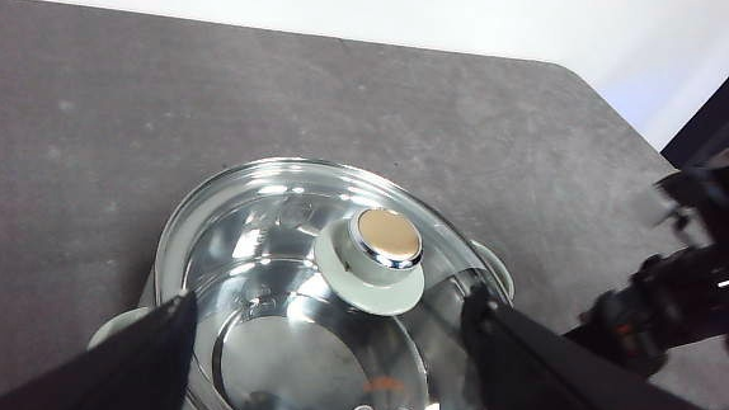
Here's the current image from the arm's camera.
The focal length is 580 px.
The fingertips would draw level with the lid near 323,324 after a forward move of 27.8 centimeters.
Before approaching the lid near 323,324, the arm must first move 0.7 centimeters to the left and 18.8 centimeters down.
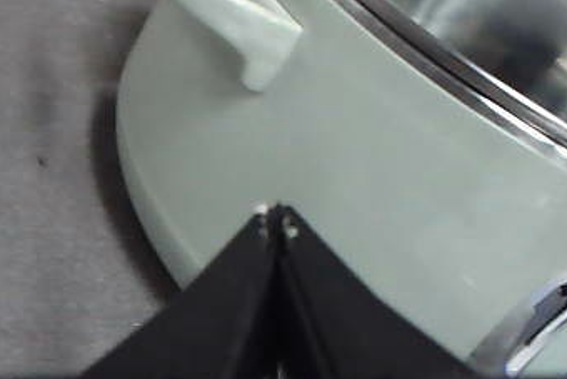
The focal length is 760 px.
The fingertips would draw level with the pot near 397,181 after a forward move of 6.1 centimeters.
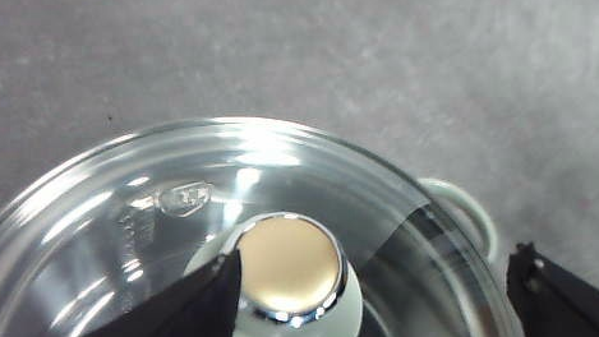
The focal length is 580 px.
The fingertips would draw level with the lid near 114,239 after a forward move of 13.9 centimeters.
